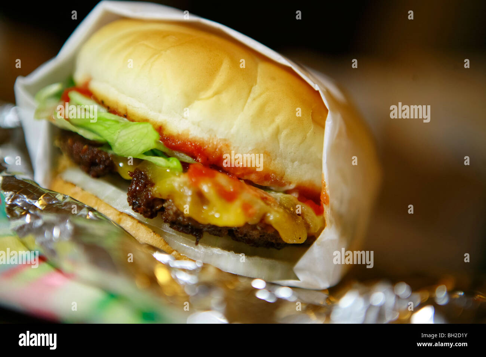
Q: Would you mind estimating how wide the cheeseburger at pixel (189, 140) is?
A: The cheeseburger at pixel (189, 140) is approximately 10.6 cm in width.
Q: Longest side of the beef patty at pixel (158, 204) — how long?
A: Measured end to end, the beef patty at pixel (158, 204) is approximately 9.6 cm.
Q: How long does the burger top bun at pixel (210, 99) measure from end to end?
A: The true length of the burger top bun at pixel (210, 99), not its pixel size, is 9.2 cm.
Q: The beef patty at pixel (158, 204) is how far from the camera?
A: The beef patty at pixel (158, 204) has a depth from the camera of 15.2 cm.
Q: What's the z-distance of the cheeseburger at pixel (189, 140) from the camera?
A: The camera is separated from the cheeseburger at pixel (189, 140) by 14.9 cm.
